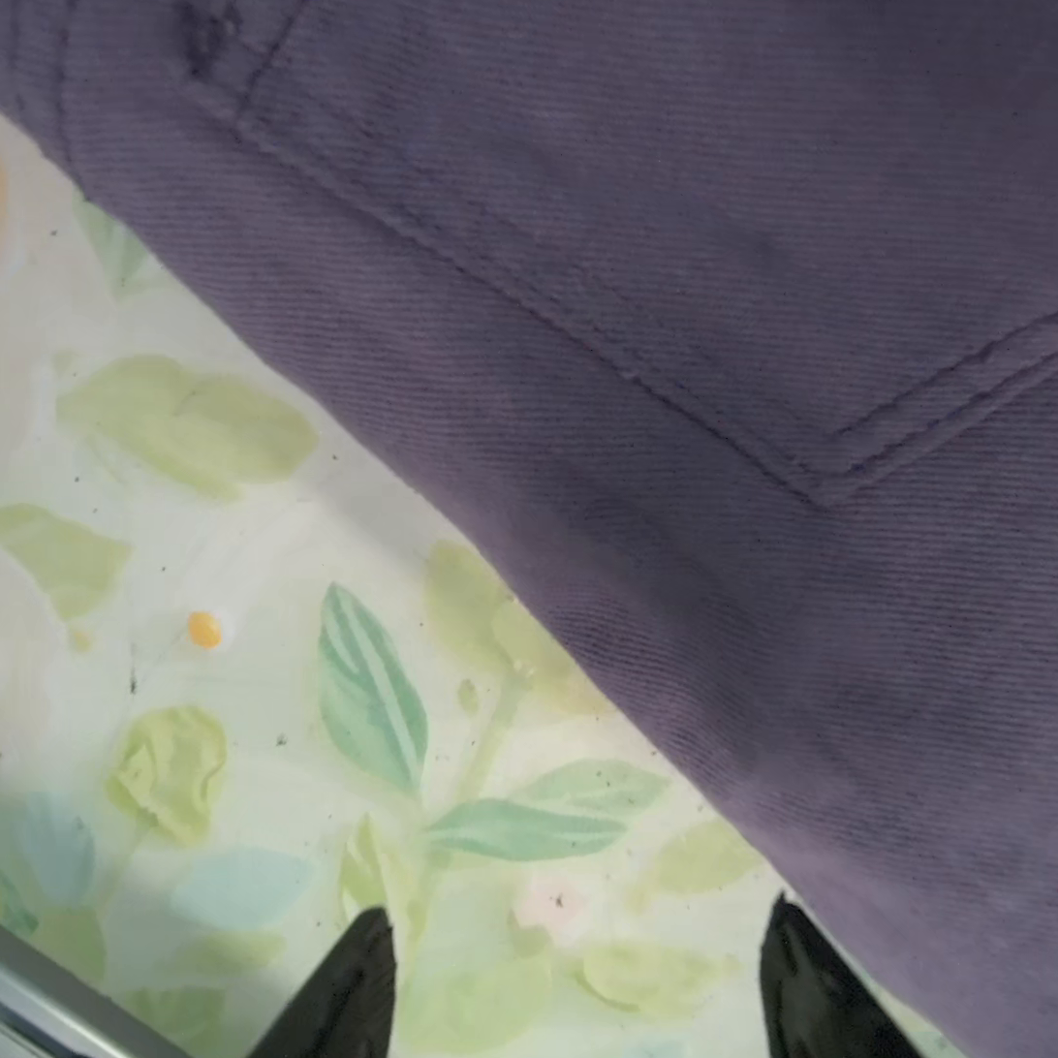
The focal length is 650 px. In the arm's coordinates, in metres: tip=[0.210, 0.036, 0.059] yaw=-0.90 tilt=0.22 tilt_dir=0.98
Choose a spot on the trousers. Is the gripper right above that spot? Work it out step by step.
Trousers: pixel (979, 526)
Going straight down, the gripper lands at: (585, 729)
Error right in the picture ≈ 0.062 m
Error up in the picture ≈ 0.052 m
Picture right, in the arm's axes = (cos(yaw), sin(yaw)) = (cos(-0.90), sin(-0.90)) = (0.622, -0.783)
Picture up, in the arm's axes = (-sin(yaw), cos(yaw)) = (0.783, 0.622)
Move = error right * picture right + error up * picture up = 0.062 * (0.622, -0.783) + 0.052 * (0.783, 0.622) = (0.079, -0.016) m
Goal = tip + move = (0.210, 0.036) + (0.079, -0.016) = (0.289, 0.020) m
Length of the move = sqrt(0.079^2 + (-0.016)^2) = 0.081 m
Lined up (within 0.02 m)? 0.081 >= 0.02, so no
